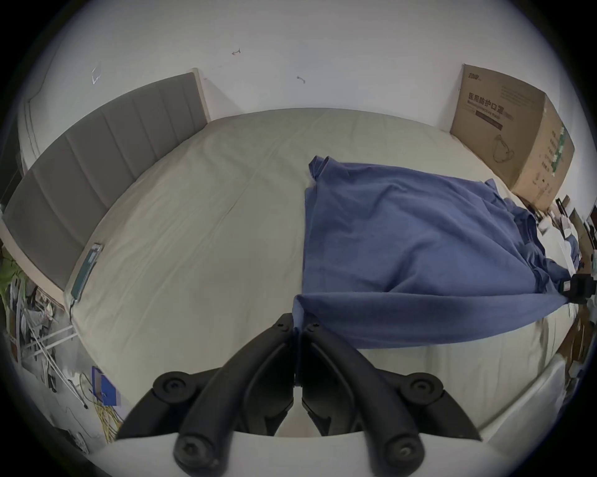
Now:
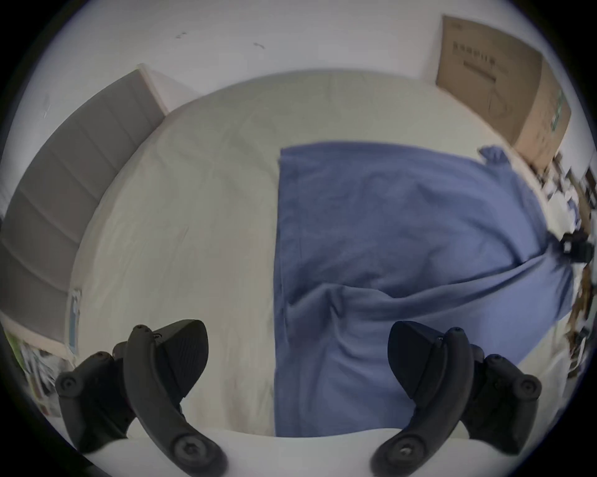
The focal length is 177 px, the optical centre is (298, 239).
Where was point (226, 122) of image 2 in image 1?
[267, 141]
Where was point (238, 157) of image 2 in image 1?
[276, 168]
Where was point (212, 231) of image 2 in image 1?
[252, 210]
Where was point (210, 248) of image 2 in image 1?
[249, 220]
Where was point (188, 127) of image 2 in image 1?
[232, 138]
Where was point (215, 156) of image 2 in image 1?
[258, 164]
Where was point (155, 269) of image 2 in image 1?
[197, 229]
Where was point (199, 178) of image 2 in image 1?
[244, 176]
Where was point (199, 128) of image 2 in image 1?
[243, 141]
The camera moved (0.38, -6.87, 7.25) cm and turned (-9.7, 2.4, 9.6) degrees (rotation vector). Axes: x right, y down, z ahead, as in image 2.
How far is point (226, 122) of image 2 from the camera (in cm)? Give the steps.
In image 1: (267, 141)
Lens distortion: too large to triangulate
Depth by eye ~ 32.8 cm
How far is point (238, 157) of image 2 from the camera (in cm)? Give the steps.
In image 1: (276, 168)
Lens distortion: too large to triangulate
Depth by eye ~ 24.5 cm
